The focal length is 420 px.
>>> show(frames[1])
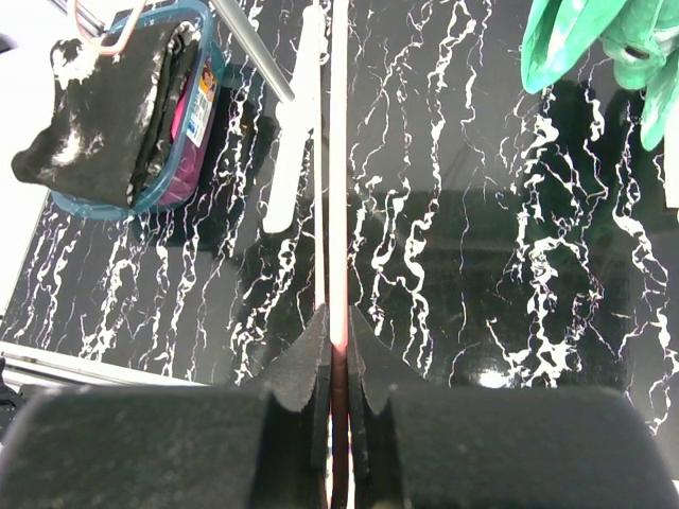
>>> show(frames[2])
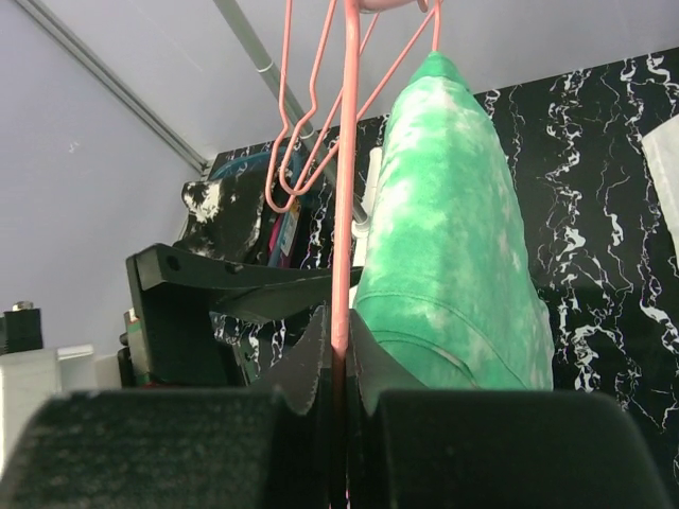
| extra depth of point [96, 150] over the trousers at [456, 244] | 720 millimeters |
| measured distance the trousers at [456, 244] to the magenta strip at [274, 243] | 563 millimeters |
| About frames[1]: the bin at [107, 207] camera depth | 579 millimeters |
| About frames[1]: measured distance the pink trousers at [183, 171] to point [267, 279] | 206 millimeters |
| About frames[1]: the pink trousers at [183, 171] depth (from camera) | 595 millimeters |
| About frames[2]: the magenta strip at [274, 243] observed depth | 739 millimeters |
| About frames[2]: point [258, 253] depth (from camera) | 730 millimeters |
